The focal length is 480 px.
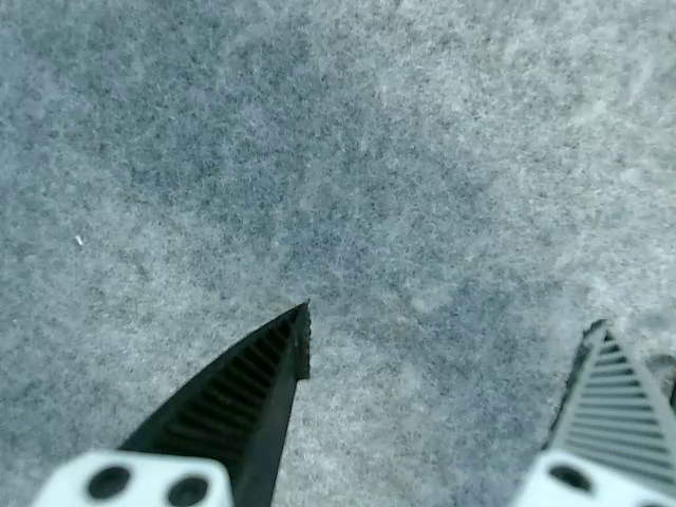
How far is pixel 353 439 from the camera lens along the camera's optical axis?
184 millimetres

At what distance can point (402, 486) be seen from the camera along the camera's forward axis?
0.18m

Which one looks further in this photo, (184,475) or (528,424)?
(528,424)

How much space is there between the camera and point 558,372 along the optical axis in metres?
0.17

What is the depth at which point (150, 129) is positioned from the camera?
0.21m

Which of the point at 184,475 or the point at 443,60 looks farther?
the point at 443,60

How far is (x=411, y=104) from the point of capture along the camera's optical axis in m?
0.19

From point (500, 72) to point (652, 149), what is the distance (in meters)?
0.06

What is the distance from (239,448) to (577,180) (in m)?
0.15

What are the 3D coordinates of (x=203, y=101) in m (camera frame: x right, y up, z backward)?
(-0.057, 0.066, -0.203)

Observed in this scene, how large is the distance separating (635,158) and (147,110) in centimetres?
19.4

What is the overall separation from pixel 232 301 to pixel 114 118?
9.7 centimetres

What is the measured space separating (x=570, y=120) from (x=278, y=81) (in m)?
0.11

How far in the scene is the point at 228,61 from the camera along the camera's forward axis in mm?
202

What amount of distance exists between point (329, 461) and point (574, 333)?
0.10 metres

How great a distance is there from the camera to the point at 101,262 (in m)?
0.21

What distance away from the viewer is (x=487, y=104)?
0.18 meters

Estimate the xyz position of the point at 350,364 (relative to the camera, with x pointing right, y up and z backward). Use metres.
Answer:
(0.005, -0.042, -0.186)

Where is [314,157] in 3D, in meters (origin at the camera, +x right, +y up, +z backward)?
(-0.010, 0.040, -0.193)

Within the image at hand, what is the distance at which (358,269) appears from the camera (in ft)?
0.62

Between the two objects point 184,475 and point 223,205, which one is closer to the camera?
point 184,475
